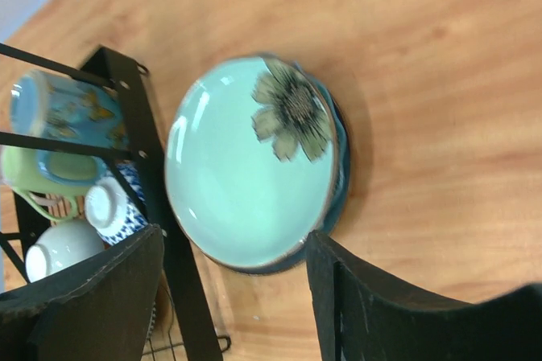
How far do I shift left or right to line up with the pale green flower plate at 251,157 in mm? No need to be exact.
right 10 mm
If the end effector travels 65 mm straight along where it's pointed, does it stop short of the pale green flower plate at 251,157?
Options: Yes | No
Yes
